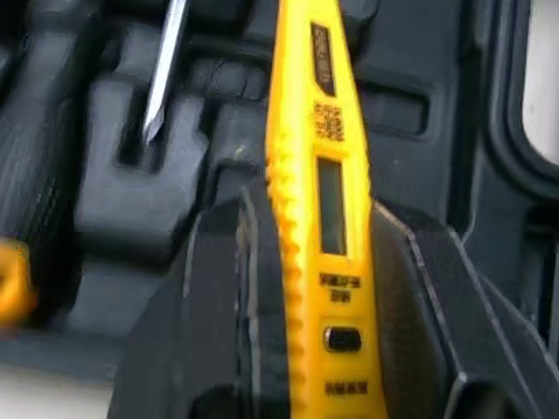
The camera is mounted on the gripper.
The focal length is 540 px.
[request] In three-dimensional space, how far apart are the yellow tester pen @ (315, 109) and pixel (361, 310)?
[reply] Between the yellow tester pen @ (315, 109) and pixel (361, 310), the distance is 3.6 cm.
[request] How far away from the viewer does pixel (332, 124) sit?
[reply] Relative to the camera, pixel (332, 124) sits at a depth of 9.3 cm.
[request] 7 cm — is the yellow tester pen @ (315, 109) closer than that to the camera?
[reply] no
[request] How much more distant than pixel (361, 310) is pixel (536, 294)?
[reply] The depth of pixel (536, 294) exceeds that of pixel (361, 310) by 7.5 cm.
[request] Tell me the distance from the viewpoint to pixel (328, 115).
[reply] The depth of pixel (328, 115) is 9.4 cm.
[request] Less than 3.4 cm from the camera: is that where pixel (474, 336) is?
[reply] no
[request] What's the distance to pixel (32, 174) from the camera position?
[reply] Pixel (32, 174) has a depth from the camera of 13.0 cm.
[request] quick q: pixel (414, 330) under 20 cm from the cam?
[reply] yes
